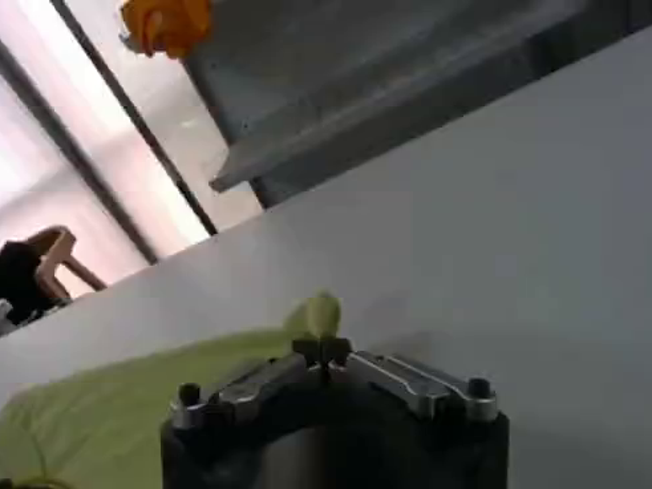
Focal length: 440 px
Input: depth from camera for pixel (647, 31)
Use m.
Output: 0.438 m.
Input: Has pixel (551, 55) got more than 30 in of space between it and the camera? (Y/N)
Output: Y.
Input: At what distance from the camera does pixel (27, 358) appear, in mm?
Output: 517 mm.
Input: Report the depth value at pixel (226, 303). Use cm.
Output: 38.7 cm.
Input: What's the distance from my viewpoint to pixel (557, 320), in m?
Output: 0.212 m.
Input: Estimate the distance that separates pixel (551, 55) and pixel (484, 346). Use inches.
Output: 49.6 in.
